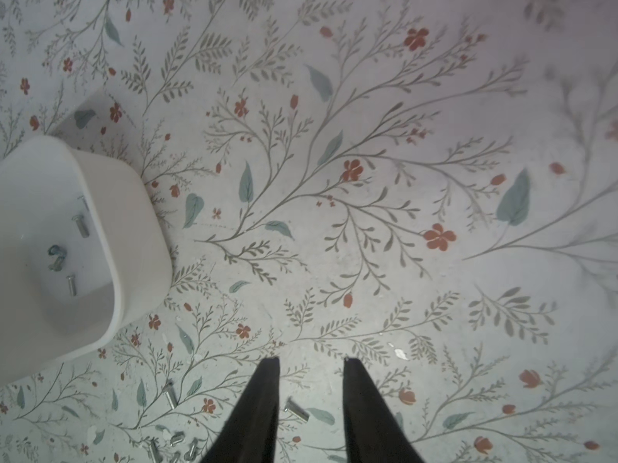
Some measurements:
Q: Verify: the point at [592, 136] has smaller depth from the camera than the point at [100, 203]. Return a boolean.
A: true
Q: From this vantage point, how far off is the point at [428, 202]? Use mm.
A: around 181 mm
Q: Quick one: depth of the point at [495, 32]? Use mm.
A: around 159 mm
Q: I'm trying to tell which is farther from the camera, the point at [212, 61] or the point at [177, 380].
A: the point at [177, 380]
Q: what depth is the point at [86, 31] at
Use mm.
A: around 257 mm
